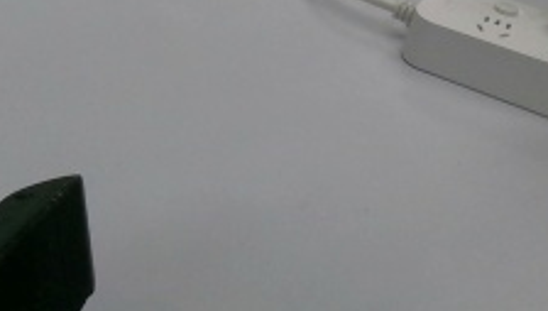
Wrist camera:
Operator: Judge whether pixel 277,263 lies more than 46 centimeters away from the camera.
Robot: No.
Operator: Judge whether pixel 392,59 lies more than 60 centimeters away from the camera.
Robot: No.
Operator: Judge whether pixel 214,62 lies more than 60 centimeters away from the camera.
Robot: No.
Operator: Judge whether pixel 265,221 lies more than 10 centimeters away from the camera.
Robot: Yes.
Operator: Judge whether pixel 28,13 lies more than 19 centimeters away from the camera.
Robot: Yes.
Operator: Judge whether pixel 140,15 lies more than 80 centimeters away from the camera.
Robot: No.
